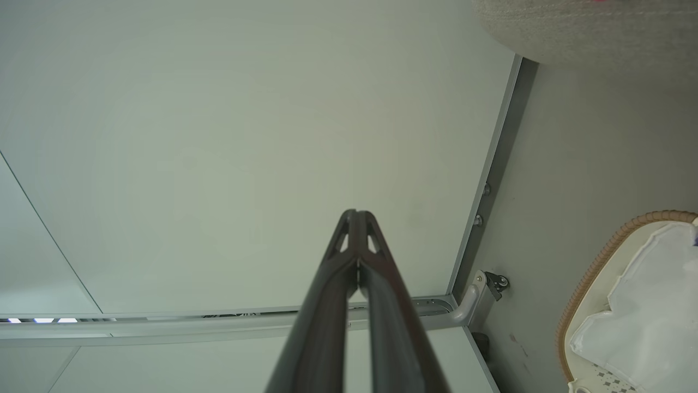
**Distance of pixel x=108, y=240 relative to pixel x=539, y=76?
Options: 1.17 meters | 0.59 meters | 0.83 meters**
1.17 meters

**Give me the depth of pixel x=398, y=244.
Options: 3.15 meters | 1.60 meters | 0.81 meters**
0.81 meters

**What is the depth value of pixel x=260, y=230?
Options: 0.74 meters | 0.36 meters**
0.74 meters

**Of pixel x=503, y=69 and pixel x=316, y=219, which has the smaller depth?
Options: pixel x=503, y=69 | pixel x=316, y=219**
pixel x=503, y=69

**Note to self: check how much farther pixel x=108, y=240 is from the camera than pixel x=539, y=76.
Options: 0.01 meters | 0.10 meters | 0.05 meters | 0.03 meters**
0.10 meters

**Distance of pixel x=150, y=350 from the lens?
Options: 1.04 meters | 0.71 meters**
0.71 meters

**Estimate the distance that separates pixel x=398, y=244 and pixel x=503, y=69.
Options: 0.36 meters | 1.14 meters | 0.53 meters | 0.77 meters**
0.53 meters

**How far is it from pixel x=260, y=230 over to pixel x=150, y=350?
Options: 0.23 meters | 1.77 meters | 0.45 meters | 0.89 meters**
0.45 meters

